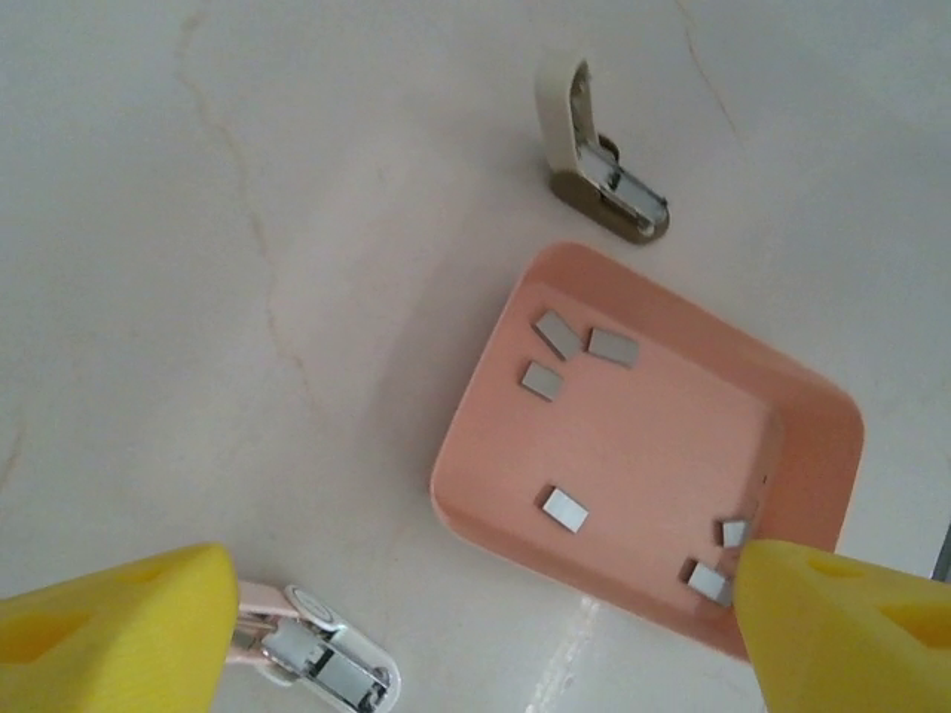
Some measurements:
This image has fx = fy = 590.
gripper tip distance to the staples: 7 inches
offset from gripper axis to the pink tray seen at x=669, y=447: Right 4 inches, down 4 inches
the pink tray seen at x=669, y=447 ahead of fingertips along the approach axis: 7 inches
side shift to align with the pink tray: Right 4 inches
